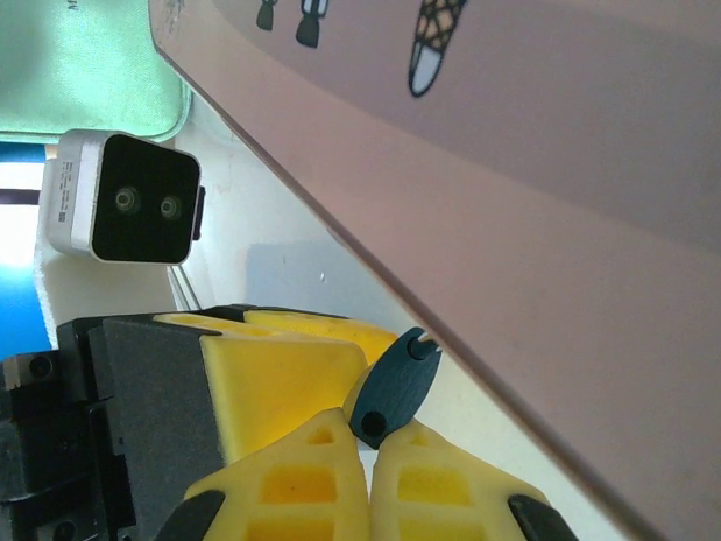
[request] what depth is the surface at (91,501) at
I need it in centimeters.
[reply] 13.0 cm
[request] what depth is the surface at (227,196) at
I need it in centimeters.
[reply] 36.9 cm
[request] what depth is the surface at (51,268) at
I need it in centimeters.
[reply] 15.4 cm
